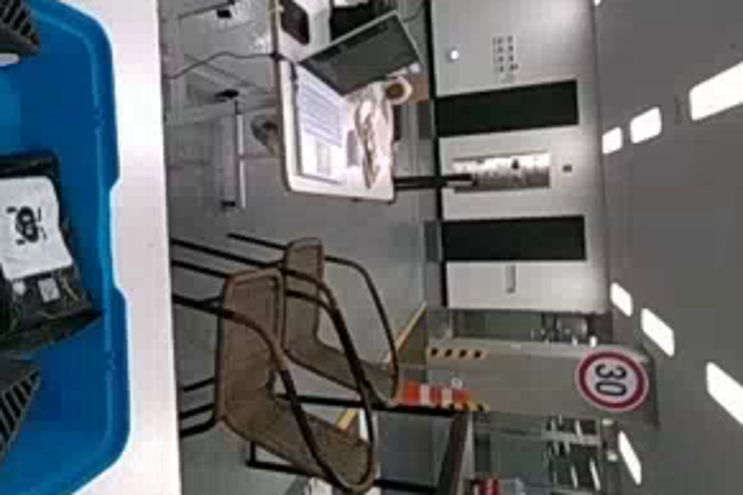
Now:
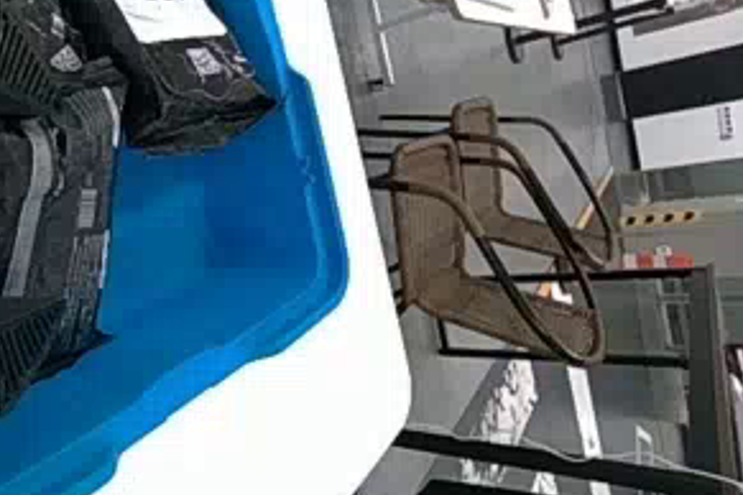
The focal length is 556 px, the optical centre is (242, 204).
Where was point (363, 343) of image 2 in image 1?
[146, 475]
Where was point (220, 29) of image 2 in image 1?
[68, 261]
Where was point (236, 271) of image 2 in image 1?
[46, 424]
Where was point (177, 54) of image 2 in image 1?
[30, 287]
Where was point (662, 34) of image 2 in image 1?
[474, 196]
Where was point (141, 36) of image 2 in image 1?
[7, 275]
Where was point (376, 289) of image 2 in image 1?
[165, 430]
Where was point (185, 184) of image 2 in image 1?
hidden
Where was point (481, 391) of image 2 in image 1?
out of view
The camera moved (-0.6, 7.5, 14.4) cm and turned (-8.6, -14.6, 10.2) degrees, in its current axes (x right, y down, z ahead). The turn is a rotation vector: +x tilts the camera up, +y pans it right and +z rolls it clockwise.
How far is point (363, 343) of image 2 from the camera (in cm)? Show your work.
Same point in image 1: (146, 475)
Lens distortion: small
With the camera's turn undone = (146, 475) rotated by (8.6, 14.6, -10.2) degrees = (329, 377)
Shift in x = 329 - 363 = -34 px
Pixels from centre = 329 - 242 = 87 px
Depth = (focal length * move right - pixels from centre * move ahead) / shift = (556 * (-0.6) - 87 * 14.4) / (-34) = (-333.6 - 1252.8) / (-34) = -1586.4 / (-34) = 46.7 cm
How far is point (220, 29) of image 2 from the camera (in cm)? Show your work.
Same point in image 1: (68, 261)
Lens distortion: small
With the camera's turn undone = (68, 261) rotated by (8.6, 14.6, -10.2) degrees = (220, 193)
Shift in y = 193 - 29 = 164 px
Pixels from centre = 193 - 204 = -11 px
Depth = (focal length * move down - pixels from centre * move ahead) / shift = (556 * 7.5 - (-11) * 14.4) / 164 = (4170 - (-158.4)) / 164 = 4328.4 / 164 = 26.4 cm
